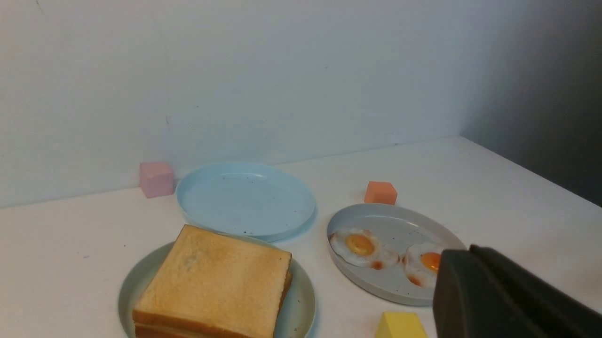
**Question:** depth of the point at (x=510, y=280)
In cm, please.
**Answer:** 10 cm

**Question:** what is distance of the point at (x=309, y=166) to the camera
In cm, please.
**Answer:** 74 cm

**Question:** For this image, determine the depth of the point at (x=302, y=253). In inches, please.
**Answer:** 20 in

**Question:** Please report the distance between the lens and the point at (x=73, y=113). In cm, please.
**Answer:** 50 cm

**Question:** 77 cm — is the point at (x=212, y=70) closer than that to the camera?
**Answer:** yep

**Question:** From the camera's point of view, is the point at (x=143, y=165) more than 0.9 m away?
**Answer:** nope

